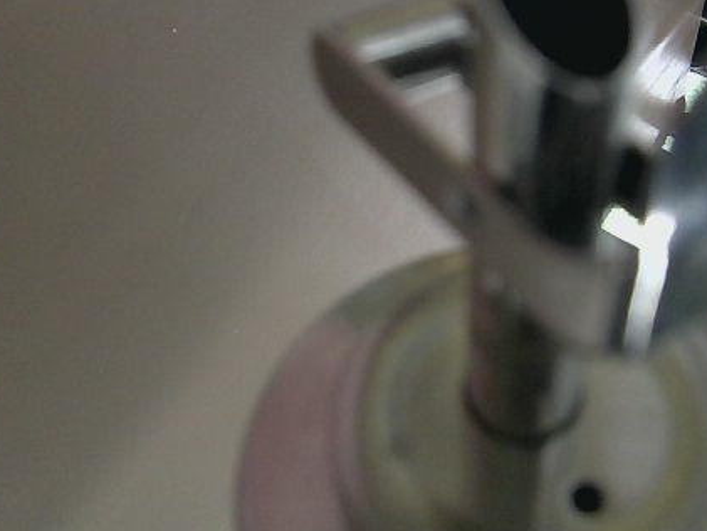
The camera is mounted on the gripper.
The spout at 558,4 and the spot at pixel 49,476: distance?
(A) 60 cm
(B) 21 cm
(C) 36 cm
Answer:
C
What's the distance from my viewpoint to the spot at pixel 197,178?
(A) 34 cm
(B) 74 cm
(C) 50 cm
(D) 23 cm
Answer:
A
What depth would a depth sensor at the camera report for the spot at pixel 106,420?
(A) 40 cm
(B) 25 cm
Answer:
A
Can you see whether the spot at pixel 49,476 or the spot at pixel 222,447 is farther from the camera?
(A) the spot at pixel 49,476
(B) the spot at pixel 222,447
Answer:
B
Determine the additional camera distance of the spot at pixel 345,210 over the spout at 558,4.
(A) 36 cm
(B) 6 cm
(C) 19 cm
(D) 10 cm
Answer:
A
